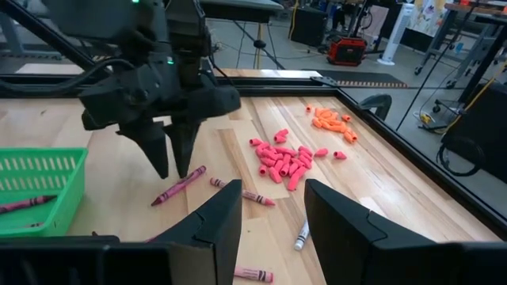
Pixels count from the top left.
Query: Test item: indicate whether the pink-red crayon seen at (185, 181) is located left or right of the gripper.
Result: left
Query: Test item: indicate whether the red crayon seen at (215, 181) is located left or right of the gripper.
Result: left
Query: Test item: indicate whether the green tray seen at (41, 171) is located left or right of the gripper.
Result: left
Query: how far in front of the tool tip is the red crayon seen at (215, 181), along the approach
Result: 21.1 centimetres
Query: How much does the wrist need to advance for the fingertips to be even with the pink-red crayon seen at (185, 181)?
Result: 20.2 centimetres
Query: What forward distance along the tool axis separates the fingertips from the green tray seen at (41, 171)?
Result: 16.2 centimetres
